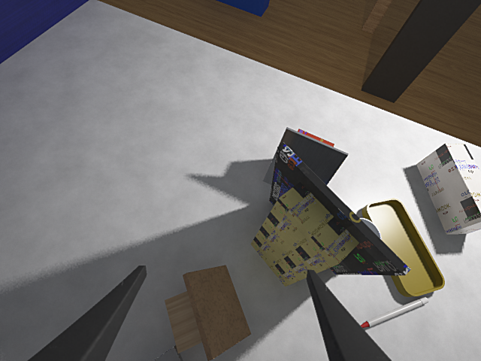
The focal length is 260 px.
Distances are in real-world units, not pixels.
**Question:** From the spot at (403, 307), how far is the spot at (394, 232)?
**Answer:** 14 centimetres

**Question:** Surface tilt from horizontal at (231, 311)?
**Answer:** 46 degrees

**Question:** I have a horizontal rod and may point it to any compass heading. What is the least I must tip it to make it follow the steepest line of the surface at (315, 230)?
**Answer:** 1 degree

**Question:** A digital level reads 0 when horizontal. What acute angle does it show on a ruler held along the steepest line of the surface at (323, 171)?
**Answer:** 73 degrees

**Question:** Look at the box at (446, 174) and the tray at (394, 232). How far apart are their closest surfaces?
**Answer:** 7 centimetres

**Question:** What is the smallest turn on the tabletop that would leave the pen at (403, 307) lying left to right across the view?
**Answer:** 17 degrees

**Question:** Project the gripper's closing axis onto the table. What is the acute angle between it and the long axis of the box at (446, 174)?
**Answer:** 85 degrees

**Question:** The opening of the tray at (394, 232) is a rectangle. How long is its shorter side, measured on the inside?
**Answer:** 8 centimetres

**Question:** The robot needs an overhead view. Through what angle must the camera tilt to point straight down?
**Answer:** 29 degrees

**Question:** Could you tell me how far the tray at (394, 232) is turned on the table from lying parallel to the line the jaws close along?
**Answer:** 75 degrees

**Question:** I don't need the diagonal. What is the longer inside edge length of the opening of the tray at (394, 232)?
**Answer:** 17 centimetres

